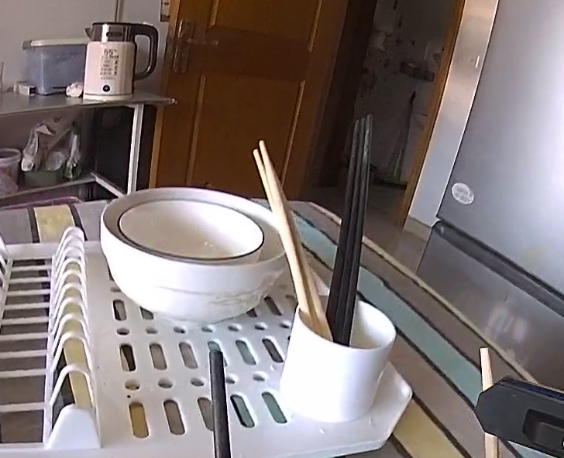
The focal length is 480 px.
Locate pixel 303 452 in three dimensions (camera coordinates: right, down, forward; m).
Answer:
(0.015, 0.132, 0.262)

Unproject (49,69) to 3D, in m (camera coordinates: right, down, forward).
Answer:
(-0.700, -0.552, 1.335)

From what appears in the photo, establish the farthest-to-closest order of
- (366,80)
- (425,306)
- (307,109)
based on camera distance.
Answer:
(366,80) > (307,109) > (425,306)

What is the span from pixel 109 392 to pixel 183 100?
4.645 ft

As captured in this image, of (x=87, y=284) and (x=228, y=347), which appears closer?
(x=228, y=347)

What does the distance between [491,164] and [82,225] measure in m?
0.88

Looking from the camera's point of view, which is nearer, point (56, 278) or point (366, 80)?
point (56, 278)

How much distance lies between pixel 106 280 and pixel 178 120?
4.139 feet

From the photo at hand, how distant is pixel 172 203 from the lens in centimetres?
42.4

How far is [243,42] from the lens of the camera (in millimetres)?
1634

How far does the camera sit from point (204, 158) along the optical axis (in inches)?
68.54

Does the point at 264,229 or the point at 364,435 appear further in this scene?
the point at 264,229

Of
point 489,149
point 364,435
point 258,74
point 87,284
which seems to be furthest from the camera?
point 258,74

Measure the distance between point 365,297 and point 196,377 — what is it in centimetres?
23.9

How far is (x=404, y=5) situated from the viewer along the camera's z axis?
3500mm

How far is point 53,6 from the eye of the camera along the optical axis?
1423 millimetres

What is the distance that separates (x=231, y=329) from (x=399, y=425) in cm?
15.8

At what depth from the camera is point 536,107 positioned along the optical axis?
0.92 metres

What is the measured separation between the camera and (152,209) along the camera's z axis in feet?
1.34

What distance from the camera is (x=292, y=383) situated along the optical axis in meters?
0.30

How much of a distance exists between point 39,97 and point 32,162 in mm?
247

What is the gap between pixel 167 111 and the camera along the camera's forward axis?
1.54 metres

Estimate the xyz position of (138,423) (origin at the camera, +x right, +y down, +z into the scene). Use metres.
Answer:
(-0.088, 0.117, 0.264)
